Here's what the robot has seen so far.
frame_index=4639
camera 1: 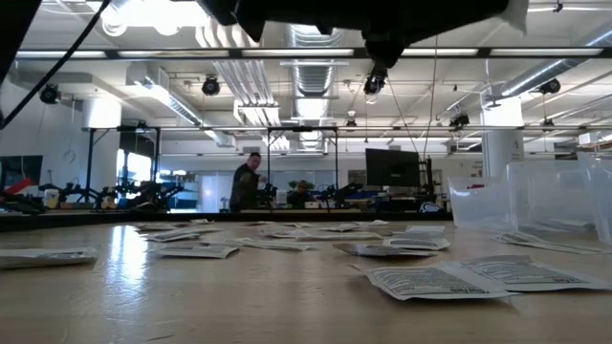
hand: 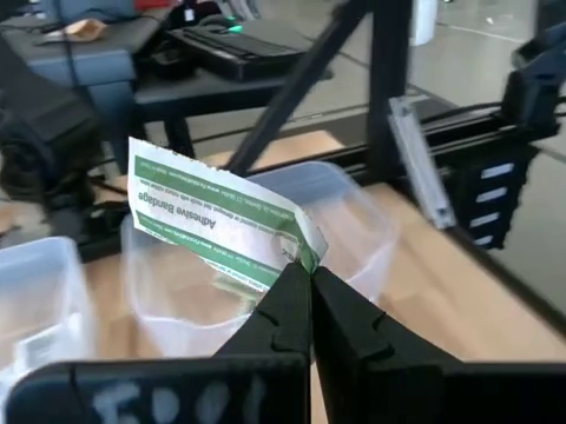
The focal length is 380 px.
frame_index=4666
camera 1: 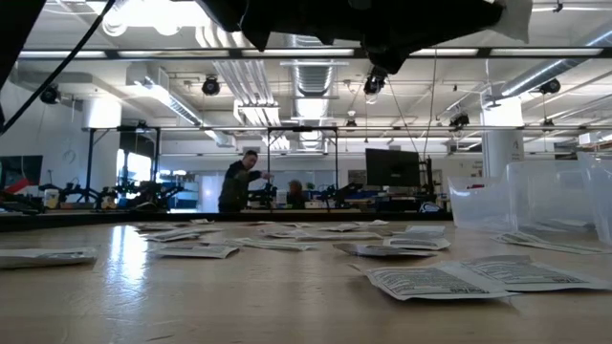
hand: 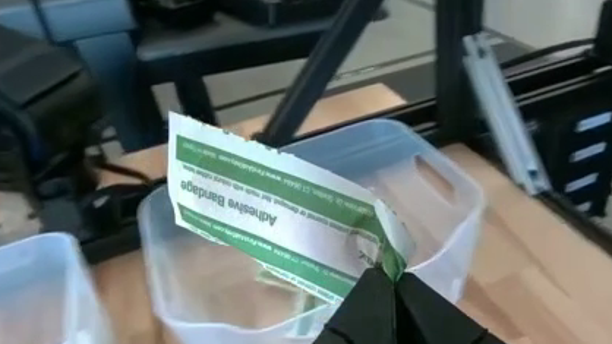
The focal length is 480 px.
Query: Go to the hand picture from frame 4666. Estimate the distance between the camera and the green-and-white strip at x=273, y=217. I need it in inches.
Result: About 4.7 in from the camera.
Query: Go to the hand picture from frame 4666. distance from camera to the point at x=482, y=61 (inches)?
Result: Maybe 16.4 in.
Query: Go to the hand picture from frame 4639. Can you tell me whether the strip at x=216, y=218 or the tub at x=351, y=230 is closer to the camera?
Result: Closer: the strip
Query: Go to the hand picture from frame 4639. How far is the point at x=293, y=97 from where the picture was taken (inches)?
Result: Somewhere near 15.3 in.
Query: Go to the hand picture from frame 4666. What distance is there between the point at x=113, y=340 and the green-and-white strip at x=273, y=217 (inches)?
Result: Straight line: 10.4 in.
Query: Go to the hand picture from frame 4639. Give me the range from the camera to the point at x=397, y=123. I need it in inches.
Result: I'd say 16.7 in.
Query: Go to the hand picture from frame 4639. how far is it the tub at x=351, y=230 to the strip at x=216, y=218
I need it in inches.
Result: Around 12.0 in.
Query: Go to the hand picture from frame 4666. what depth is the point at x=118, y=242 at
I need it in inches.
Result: Close to 16.1 in.
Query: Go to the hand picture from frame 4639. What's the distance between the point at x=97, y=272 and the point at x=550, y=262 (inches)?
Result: approx 61.8 in
